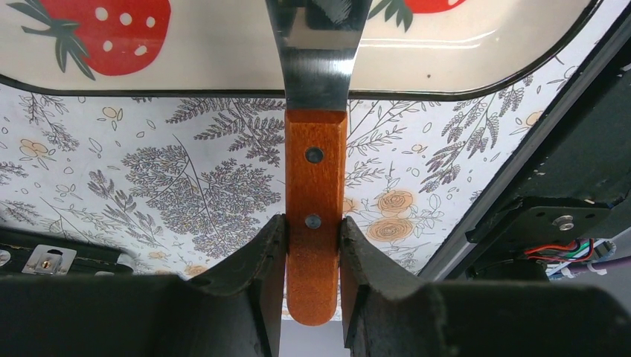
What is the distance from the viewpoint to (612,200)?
0.780 ft

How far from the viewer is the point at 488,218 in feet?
0.866

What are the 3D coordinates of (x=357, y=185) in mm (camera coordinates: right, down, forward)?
(29, 3, 227)

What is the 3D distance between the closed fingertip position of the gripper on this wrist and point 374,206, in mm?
108

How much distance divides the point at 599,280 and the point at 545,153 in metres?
0.255

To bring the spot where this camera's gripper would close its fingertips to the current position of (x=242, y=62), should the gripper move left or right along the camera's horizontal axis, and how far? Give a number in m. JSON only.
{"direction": "left", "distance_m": 0.033}

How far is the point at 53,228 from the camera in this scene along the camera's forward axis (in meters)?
0.267

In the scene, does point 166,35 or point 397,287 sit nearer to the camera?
point 397,287

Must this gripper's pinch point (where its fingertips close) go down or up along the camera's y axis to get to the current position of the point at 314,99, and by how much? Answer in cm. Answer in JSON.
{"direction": "up", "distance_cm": 4.7}

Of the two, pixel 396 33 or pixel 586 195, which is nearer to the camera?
pixel 396 33

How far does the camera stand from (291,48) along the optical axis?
0.100 meters

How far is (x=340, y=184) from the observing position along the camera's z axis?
0.401 ft

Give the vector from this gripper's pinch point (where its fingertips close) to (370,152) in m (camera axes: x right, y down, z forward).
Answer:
(0.036, -0.037, 0.052)

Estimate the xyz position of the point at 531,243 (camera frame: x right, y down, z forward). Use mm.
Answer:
(192, 55, 283)

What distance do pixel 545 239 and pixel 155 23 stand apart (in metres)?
0.329

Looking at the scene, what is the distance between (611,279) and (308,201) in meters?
0.406

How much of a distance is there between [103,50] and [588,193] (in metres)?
0.318

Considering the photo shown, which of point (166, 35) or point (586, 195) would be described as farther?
point (586, 195)

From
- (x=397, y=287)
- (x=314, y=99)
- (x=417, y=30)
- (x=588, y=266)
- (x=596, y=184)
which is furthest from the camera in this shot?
(x=588, y=266)

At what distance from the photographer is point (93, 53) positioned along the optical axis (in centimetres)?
14.7

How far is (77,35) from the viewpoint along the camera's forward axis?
5.55 inches

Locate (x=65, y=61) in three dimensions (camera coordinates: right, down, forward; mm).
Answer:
(-121, -58, 151)

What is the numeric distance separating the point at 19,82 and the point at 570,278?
49.2 centimetres

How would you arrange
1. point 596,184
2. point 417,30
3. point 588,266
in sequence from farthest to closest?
1. point 588,266
2. point 596,184
3. point 417,30

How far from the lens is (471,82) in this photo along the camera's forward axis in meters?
0.161

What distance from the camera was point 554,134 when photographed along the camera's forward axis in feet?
0.624

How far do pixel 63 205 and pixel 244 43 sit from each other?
0.678ft
